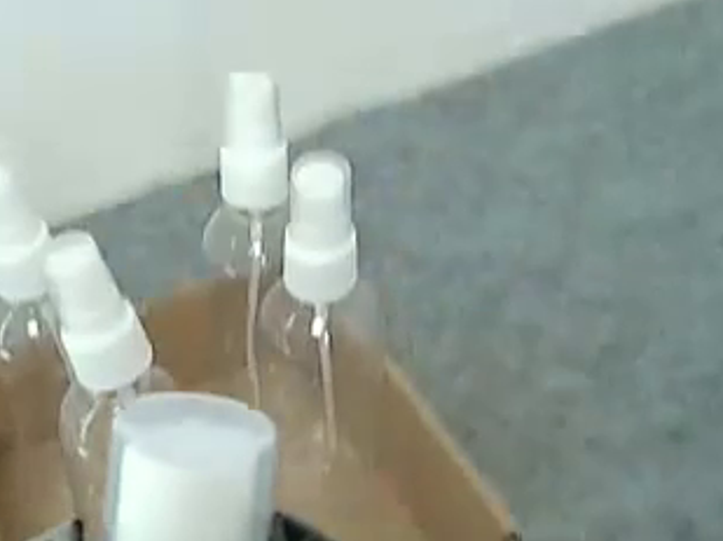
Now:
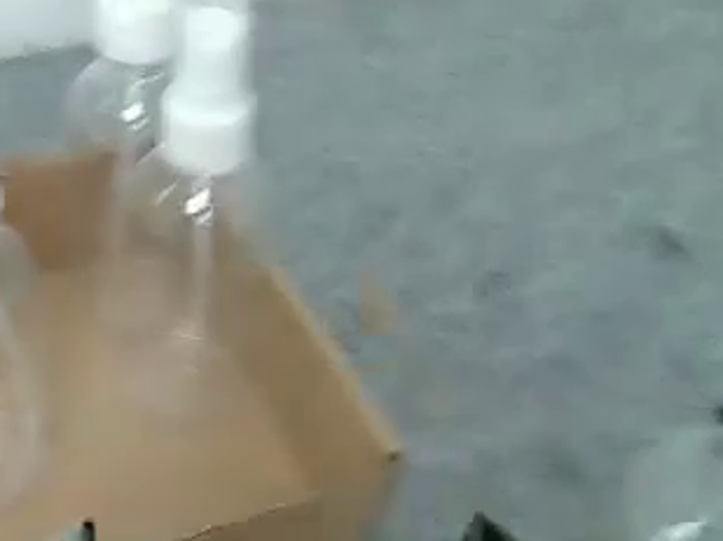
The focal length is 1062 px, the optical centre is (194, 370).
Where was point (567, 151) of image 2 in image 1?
[669, 220]
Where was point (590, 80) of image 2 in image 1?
[687, 148]
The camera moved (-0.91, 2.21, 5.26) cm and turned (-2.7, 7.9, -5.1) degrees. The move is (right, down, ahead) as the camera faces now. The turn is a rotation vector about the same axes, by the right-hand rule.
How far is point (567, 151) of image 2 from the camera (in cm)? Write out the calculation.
In image 1: (669, 220)
Lens distortion: small
With the camera's turn undone = (669, 220) rotated by (2.7, -7.9, 5.1) degrees = (518, 212)
Parallax in y = 212 - 151 = 61 px
Pixels from centre = 212 - 370 = -158 px
Depth = (focal length · move down - pixels from centre · move ahead) / parallax = (1062 · 2.21 - (-158) · 5.26) / 61 = (2347.02 - (-831.08)) / 61 = 3178.1 / 61 = 52.1 cm
